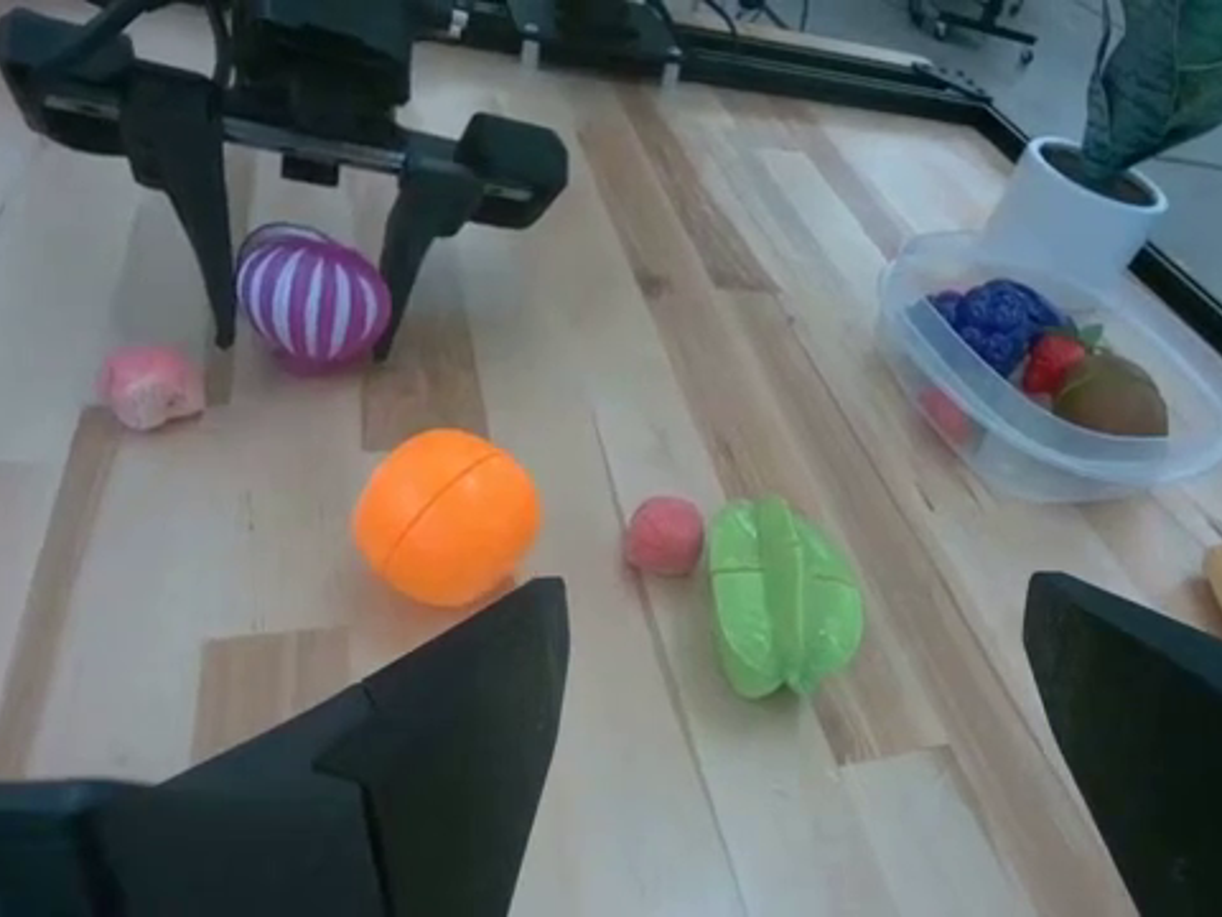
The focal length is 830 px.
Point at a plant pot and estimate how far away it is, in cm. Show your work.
Position in the image: (1065, 230)
Opposite edges: (1006, 188), (1139, 247)
Span in pixels = √((1139 − 1006)² + (247 − 188)²) = 145 px
Real span ≈ 9.0 cm
Distance from the camera = focal length × real span ÷ span in pixels = 830 × 9.0 ÷ 145 = 51.5 cm
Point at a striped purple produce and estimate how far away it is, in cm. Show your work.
Position in the image: (314, 294)
Opposite edges: (265, 337), (351, 250)
Span in pixels = √((351 − 265)² + (337 − 250)²) = 122 px
Real span ≈ 4.4 cm
Distance from the camera = focal length × real span ÷ span in pixels = 830 × 4.4 ÷ 122 = 29.9 cm
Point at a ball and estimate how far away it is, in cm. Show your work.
Position in the image: (449, 513)
Opposite edges: (401, 592), (492, 445)
Span in pixels = √((492 − 401)² + (592 − 445)²) = 173 px
Real span ≈ 5.0 cm
Distance from the camera = focal length × real span ÷ span in pixels = 830 × 5.0 ÷ 173 = 24.0 cm
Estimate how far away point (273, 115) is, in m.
0.293
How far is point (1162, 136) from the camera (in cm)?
48.3
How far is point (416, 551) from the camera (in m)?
0.232
